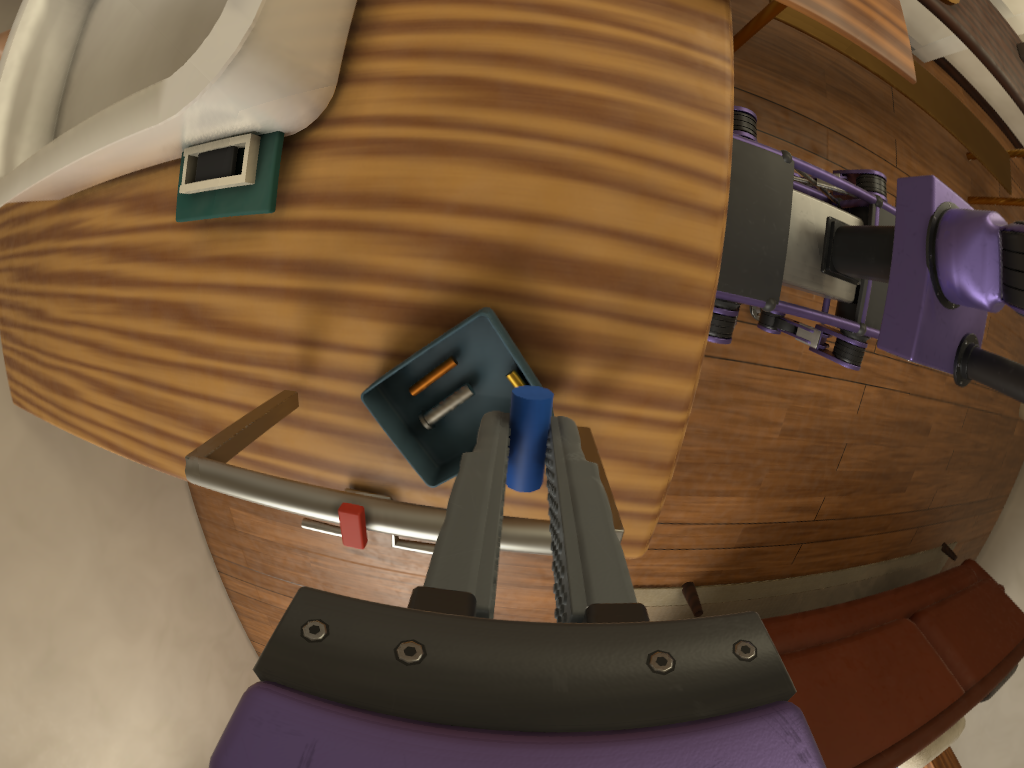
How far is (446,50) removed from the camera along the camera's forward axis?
0.322m

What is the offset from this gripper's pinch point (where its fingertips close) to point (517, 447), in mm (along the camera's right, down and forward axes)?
(-5, 4, -14)

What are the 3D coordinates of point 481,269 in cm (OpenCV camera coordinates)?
(-3.1, -11.6, 39.8)

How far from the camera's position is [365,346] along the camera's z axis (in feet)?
1.399

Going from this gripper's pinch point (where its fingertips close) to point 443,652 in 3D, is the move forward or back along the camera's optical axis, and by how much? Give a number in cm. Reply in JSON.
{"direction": "back", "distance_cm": 11.8}

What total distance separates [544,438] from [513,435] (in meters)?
0.012

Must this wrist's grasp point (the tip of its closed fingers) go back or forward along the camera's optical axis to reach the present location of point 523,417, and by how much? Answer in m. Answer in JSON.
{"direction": "back", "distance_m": 0.019}

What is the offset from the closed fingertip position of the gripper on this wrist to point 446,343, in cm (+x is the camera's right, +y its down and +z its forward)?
(-7.6, -6.3, 25.3)

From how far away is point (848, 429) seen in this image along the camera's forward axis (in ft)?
4.419

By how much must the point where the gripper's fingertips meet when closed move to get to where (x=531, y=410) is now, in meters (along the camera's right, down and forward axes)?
(0.000, -0.010, -0.020)

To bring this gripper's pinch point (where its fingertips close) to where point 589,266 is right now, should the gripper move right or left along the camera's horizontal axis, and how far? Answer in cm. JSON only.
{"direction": "right", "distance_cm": 7.2}

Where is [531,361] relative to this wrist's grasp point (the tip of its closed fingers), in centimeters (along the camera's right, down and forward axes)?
(1.4, -4.4, 25.8)

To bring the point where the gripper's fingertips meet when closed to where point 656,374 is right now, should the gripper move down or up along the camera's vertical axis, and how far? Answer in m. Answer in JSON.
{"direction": "up", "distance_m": 0.030}

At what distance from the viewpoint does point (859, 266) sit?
52.8cm

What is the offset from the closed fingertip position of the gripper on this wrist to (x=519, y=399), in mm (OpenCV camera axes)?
(-4, -14, -19)

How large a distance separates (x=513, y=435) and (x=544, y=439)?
1.2cm

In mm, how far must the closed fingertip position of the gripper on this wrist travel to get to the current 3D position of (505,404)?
272

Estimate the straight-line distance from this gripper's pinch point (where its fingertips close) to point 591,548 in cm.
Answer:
8.3

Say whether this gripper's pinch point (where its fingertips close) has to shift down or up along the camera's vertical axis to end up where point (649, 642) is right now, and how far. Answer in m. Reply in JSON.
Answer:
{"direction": "down", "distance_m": 0.020}

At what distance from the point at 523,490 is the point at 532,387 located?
41 millimetres
